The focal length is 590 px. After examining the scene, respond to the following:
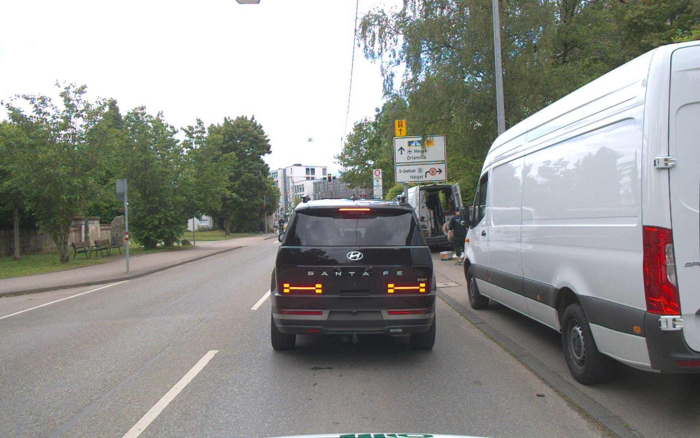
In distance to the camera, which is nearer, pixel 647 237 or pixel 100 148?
pixel 647 237

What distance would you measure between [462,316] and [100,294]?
357 inches

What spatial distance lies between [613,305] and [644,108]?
1.50 m

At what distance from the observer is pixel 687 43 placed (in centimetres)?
403

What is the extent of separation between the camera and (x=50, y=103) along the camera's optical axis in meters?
21.0

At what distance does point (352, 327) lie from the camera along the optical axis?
5.97 metres

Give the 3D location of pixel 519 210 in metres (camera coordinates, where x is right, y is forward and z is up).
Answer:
(1.97, 7.07, 0.06)

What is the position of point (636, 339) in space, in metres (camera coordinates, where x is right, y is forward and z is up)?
(2.09, 4.38, -0.88)

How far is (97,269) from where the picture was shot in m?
20.7

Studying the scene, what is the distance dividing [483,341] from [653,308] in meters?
3.43

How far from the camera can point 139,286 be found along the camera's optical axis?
1542 cm

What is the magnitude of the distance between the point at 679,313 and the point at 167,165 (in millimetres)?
31293

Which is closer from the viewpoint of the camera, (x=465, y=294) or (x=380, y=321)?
(x=380, y=321)

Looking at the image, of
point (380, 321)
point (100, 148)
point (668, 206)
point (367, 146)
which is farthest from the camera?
point (367, 146)

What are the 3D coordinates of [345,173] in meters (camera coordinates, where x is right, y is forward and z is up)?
(-1.14, 64.90, 4.35)

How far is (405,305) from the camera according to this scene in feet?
19.7

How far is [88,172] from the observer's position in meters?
22.6

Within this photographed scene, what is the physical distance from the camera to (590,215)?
506 cm

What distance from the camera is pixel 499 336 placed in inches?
295

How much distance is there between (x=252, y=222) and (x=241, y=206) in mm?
13517

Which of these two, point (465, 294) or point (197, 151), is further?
point (197, 151)

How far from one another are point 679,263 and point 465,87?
54.8 feet

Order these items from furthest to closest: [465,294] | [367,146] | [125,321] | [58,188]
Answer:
[367,146] → [58,188] → [465,294] → [125,321]
